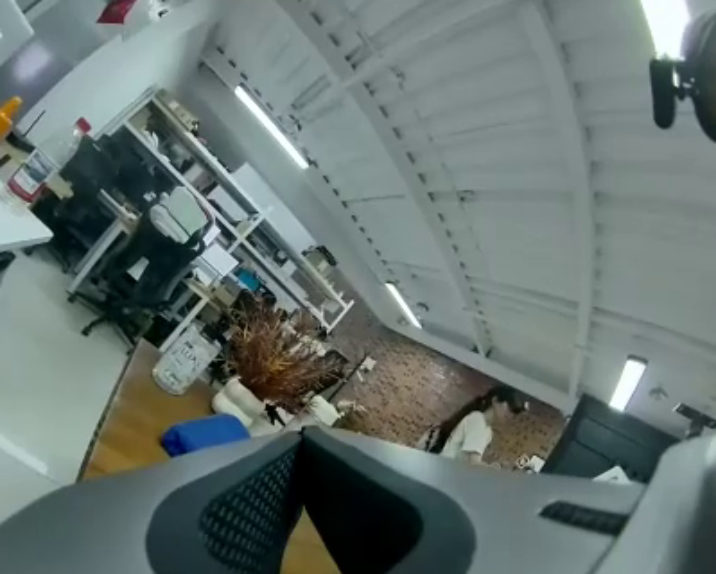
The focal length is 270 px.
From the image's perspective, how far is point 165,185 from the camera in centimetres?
269.5

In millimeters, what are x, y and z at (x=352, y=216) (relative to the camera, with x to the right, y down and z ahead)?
(-65, -1101, 4181)

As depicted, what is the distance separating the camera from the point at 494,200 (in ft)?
7.849

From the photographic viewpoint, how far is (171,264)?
152.9 cm

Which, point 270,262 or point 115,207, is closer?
point 115,207

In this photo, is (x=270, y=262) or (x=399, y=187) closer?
(x=399, y=187)

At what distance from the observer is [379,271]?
487.8cm

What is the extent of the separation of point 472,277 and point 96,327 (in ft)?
13.186

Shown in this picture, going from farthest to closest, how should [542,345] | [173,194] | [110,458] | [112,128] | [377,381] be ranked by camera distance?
[377,381]
[542,345]
[112,128]
[173,194]
[110,458]

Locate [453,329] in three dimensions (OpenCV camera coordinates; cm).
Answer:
(175.2, 75.2, 495.4)

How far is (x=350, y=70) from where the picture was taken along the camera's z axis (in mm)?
2052

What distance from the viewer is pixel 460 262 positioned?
3415mm

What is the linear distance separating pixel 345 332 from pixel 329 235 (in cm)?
200.3

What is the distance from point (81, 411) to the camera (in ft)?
2.766

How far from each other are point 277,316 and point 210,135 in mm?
3826

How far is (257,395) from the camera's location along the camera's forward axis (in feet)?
1.572

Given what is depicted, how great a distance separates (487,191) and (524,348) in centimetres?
261.5

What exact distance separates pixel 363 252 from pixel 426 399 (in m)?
2.634

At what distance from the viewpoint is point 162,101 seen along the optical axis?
7.292 ft

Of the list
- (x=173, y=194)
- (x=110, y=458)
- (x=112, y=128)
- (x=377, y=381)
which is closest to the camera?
(x=110, y=458)

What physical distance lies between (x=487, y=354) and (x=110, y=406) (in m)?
4.994

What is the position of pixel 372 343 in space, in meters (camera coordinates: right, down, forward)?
(0.291, 1.077, 5.164)

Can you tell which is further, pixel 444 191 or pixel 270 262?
pixel 270 262
